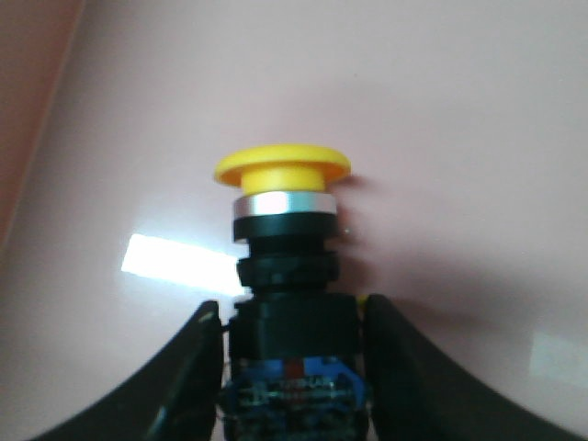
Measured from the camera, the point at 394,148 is 6.2in away.
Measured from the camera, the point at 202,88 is 6.3in away.
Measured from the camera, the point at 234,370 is 4.0in away.
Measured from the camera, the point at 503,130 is 6.2in away.
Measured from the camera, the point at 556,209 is 6.0in away.
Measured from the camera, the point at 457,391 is 2.9in away.
